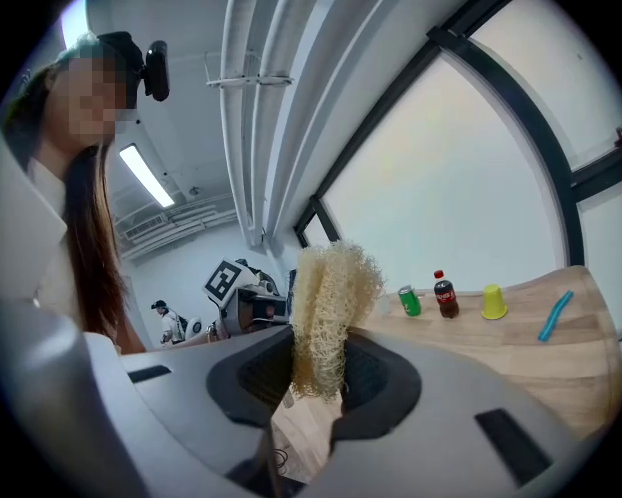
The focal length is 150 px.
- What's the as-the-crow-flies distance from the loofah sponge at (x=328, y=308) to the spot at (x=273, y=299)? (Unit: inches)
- The distance is about 4.4 inches.
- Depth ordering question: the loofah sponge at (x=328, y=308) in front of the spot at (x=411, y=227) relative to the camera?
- yes
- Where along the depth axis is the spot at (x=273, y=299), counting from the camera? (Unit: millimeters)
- The spot at (x=273, y=299) sits about 185 millimeters away.
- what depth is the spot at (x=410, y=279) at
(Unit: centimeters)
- The camera is 100.3 centimeters from the spot at (x=410, y=279).
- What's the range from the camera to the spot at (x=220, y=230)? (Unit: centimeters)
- Its depth is about 294.9 centimeters.
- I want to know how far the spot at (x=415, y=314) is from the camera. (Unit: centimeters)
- 47.3 centimeters or so.
